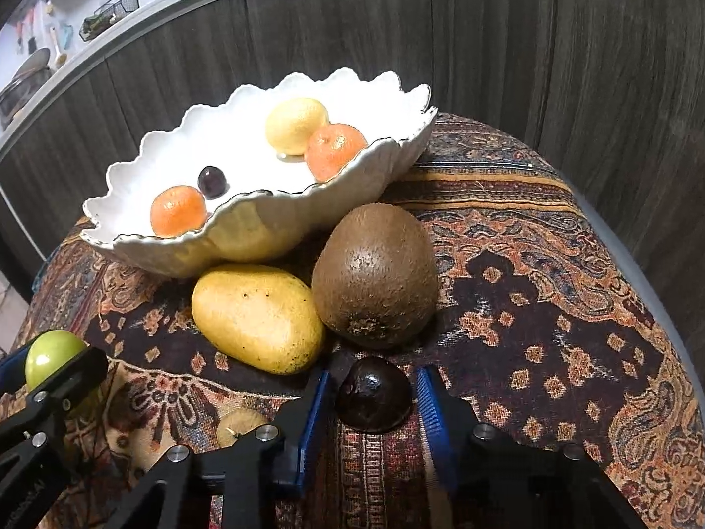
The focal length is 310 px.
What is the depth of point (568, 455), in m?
0.061
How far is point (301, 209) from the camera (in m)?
0.128
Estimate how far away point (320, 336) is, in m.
0.124
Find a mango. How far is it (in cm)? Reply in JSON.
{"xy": [258, 316], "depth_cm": 12.0}
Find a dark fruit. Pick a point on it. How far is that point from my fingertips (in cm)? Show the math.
Where the fingertips would meet: pixel (376, 377), depth ≈ 12.9 cm
Dark fruit: pixel (373, 401), depth ≈ 10.7 cm
Forward = object depth - fingertip depth = 10.7 - 12.9 = -2.2 cm
Right of the fingertips ≈ -0.1 cm
Down from the fingertips ≈ 0.3 cm
Straight-line distance = sqrt(forward^2 + right^2 + down^2) = sqrt((-2.2)^2 + (-0.1)^2 + 0.3^2) = 2.2 cm
